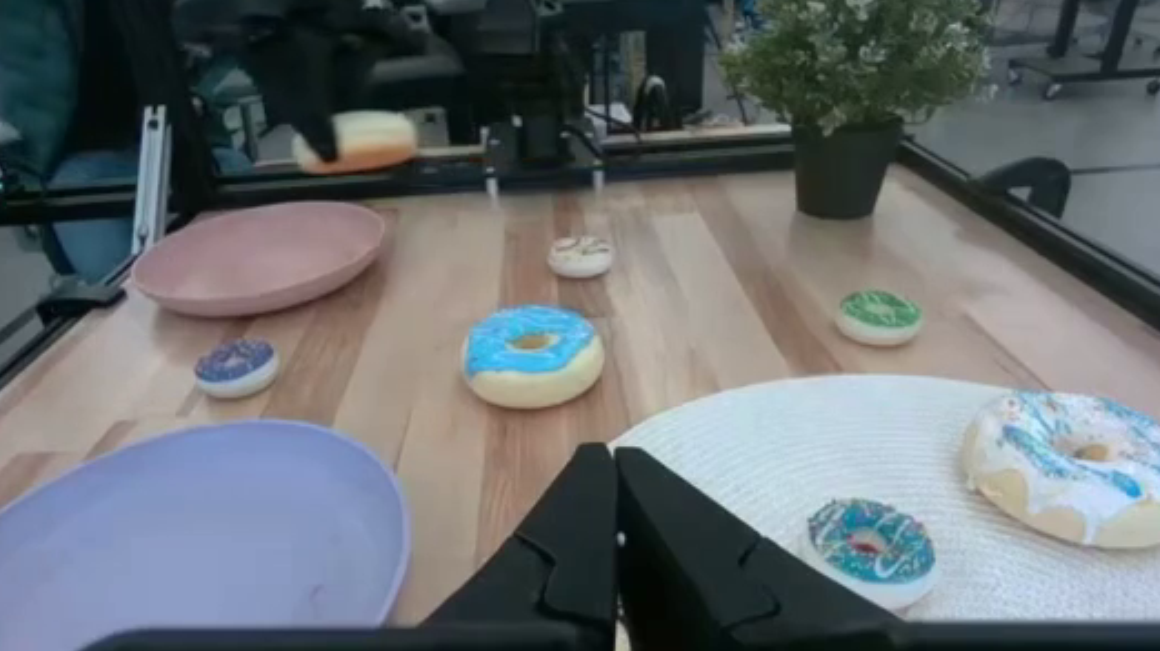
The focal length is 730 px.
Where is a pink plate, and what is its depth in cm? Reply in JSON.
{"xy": [265, 256], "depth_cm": 61.8}
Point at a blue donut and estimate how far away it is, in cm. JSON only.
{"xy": [498, 347], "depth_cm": 41.2}
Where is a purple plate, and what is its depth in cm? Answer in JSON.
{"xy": [232, 525], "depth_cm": 33.4}
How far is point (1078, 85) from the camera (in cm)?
400.3
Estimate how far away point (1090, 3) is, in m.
4.064
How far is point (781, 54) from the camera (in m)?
0.551
